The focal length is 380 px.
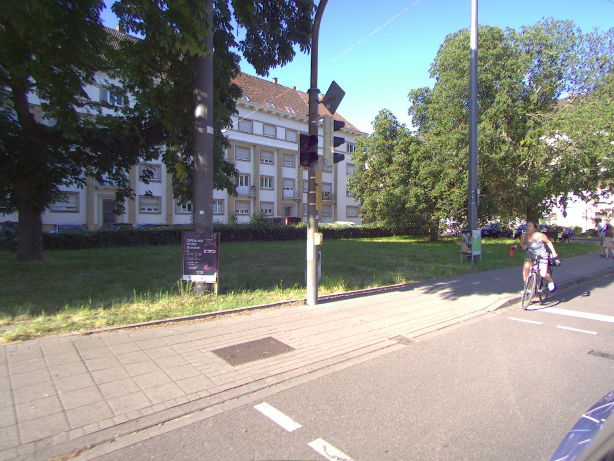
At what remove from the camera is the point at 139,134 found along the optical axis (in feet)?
37.8

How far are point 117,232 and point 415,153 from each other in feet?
65.4

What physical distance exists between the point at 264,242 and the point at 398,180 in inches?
425

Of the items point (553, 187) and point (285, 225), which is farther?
point (285, 225)

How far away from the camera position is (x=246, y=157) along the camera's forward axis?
45.0m

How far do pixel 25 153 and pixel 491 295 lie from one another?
43.8ft

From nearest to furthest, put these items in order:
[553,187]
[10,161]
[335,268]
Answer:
[335,268]
[10,161]
[553,187]

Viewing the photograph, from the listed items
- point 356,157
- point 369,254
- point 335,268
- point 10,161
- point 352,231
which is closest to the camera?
point 335,268

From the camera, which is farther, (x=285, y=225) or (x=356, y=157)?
(x=356, y=157)

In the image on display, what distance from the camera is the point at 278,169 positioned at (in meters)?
48.1

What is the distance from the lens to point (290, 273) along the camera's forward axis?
31.5 ft

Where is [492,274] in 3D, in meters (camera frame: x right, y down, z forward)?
(4.94, 1.14, 10.45)

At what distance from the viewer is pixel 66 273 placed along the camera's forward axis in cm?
935

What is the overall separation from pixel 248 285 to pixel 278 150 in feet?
136

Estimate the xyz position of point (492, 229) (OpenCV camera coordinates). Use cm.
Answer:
(1805, -7, 3794)

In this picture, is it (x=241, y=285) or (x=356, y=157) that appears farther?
(x=356, y=157)

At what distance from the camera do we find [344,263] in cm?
1150

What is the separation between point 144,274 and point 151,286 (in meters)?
2.46

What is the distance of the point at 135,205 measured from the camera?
35.7 m

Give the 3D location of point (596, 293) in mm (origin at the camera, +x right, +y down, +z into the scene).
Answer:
(6453, 1353, 8844)

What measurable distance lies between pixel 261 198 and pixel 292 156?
7.50m

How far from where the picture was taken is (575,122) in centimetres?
1982

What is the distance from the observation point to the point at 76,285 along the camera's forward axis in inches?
303
